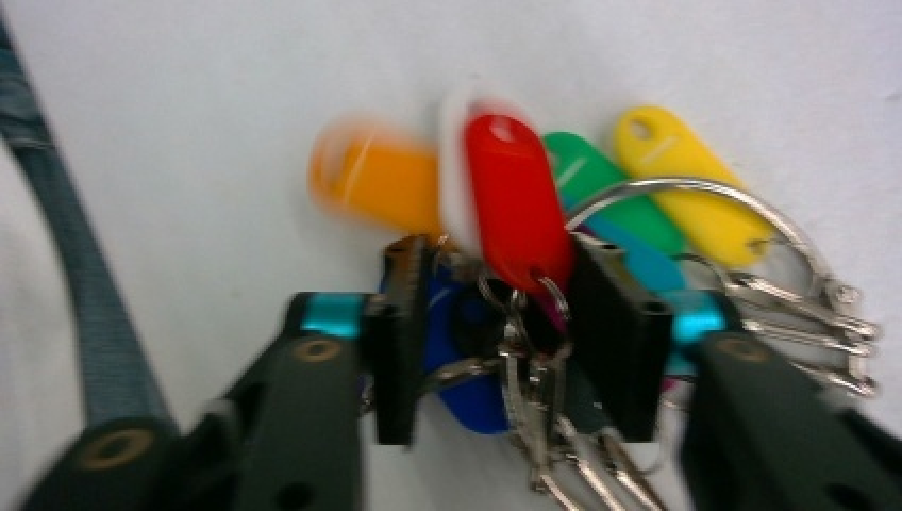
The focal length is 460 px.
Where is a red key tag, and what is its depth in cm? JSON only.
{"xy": [528, 248], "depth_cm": 8.8}
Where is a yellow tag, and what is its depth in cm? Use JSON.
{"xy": [658, 147], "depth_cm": 11.4}
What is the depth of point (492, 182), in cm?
9.6
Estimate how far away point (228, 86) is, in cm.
13.0
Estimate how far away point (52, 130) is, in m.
0.132
